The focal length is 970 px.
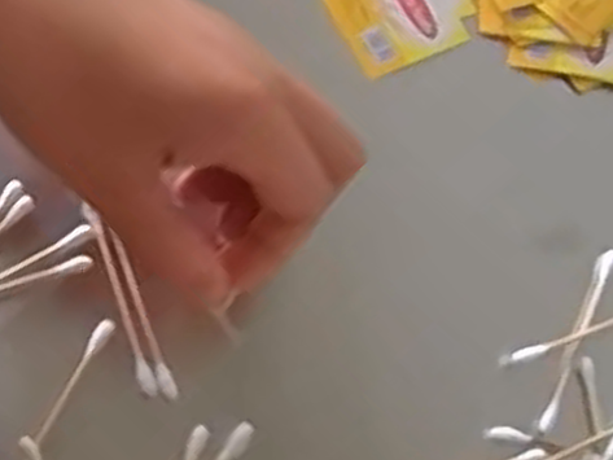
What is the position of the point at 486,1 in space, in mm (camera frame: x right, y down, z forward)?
(63, -86, 404)

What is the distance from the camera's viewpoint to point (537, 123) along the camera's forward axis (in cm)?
40.7

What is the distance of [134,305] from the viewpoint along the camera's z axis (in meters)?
0.327

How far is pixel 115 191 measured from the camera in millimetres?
273

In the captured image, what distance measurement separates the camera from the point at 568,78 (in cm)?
40.2

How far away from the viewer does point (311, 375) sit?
1.511 feet

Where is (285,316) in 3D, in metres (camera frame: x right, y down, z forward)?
(-0.012, 0.040, 0.463)

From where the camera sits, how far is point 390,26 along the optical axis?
1.281 ft

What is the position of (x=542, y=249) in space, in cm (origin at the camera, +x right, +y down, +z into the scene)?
(8.7, 0.8, 41.8)

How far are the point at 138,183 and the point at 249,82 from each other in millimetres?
41

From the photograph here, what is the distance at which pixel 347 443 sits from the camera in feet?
1.484

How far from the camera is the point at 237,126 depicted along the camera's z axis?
268 mm

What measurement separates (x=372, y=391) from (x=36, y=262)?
0.186 metres

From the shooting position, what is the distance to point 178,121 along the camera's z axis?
0.262m
